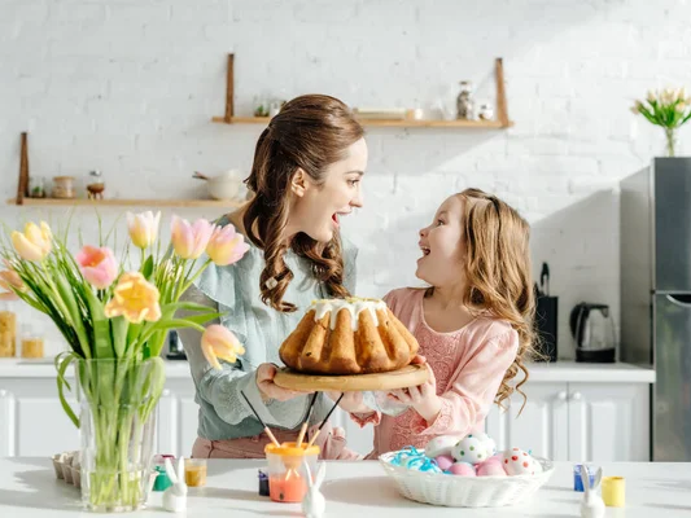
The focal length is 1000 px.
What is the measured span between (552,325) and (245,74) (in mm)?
1777

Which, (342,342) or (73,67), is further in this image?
(73,67)

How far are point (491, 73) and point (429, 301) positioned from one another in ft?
7.54

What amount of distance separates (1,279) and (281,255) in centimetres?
72

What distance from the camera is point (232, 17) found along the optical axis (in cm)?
456

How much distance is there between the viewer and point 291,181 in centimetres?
219

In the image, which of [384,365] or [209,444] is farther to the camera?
[209,444]

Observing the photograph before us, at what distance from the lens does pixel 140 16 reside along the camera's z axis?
454 centimetres

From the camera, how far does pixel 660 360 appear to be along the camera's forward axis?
13.2ft

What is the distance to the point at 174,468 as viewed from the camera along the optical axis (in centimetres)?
174

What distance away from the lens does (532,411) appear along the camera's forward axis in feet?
13.2

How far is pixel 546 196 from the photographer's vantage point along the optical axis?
15.1ft

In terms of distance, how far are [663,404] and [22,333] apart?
2.79m

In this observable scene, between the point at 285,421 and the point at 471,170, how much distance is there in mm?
2705

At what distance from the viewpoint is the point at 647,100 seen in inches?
170

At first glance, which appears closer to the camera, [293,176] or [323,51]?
[293,176]

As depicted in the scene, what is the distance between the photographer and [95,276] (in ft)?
4.93

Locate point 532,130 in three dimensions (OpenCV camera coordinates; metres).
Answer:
(0.86, -0.59, 4.60)

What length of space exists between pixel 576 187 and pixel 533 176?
0.67ft

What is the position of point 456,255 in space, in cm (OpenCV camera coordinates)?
(28, -1, 247)

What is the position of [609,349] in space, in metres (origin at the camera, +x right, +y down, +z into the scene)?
(1.16, 0.39, 4.38)

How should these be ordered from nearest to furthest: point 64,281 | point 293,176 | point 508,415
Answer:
1. point 64,281
2. point 293,176
3. point 508,415

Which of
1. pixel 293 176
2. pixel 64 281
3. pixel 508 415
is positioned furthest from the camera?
pixel 508 415
